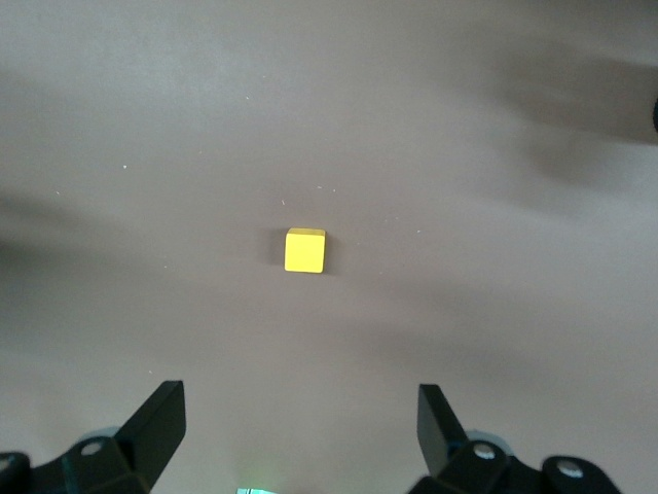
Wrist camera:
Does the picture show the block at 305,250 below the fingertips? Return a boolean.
false
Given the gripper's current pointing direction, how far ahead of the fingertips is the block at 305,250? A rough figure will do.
36 cm
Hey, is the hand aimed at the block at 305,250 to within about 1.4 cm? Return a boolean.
false
